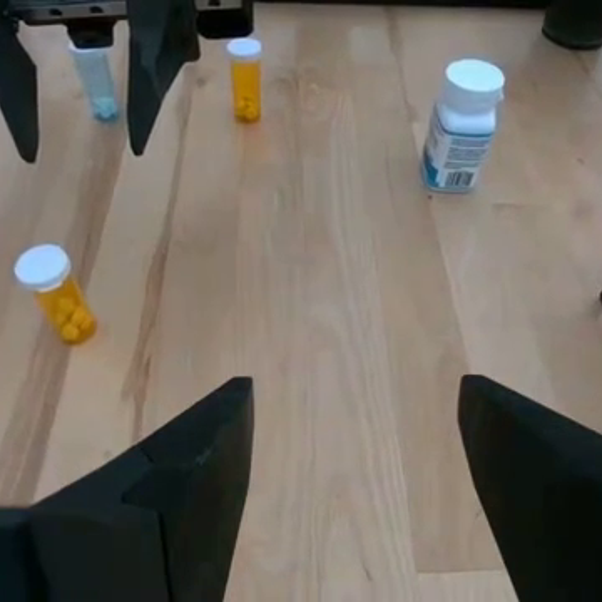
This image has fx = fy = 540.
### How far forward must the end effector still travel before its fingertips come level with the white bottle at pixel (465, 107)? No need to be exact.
Approximately 28 cm.

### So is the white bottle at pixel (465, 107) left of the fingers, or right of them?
Right.

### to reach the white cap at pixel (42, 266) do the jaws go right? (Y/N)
N.

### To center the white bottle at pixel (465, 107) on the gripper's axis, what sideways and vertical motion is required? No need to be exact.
10 cm right / 5 cm up.

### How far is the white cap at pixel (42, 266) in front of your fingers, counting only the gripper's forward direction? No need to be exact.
Approximately 17 cm.

